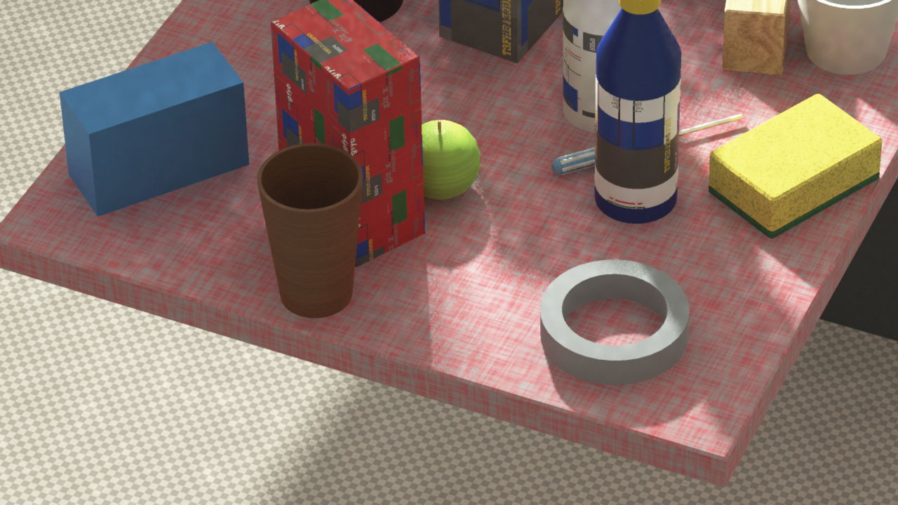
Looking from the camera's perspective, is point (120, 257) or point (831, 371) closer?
point (120, 257)

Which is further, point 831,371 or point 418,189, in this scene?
point 831,371

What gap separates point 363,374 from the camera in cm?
270.7

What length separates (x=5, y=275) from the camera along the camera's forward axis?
4028 millimetres

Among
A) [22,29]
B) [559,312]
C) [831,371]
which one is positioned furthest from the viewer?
[22,29]

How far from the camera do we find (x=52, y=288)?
4.011 m

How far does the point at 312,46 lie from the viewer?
2.682 metres

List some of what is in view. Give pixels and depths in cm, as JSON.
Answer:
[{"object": "sponge", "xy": [795, 165], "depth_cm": 277.5}, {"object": "block", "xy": [155, 128], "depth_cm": 278.0}]

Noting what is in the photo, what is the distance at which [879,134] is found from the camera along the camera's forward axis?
2.862m

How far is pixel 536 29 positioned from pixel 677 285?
1.078 feet

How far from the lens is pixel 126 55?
14.134 ft

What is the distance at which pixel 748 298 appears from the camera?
107.30 inches

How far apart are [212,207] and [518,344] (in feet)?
0.904

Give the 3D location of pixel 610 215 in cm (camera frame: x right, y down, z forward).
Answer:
(12.0, -2.8, 279.4)

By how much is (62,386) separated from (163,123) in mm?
1157

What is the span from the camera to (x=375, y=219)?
274.0 centimetres

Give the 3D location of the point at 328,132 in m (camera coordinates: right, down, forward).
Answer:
(-0.087, -0.086, 2.701)

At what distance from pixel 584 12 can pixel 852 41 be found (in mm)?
229
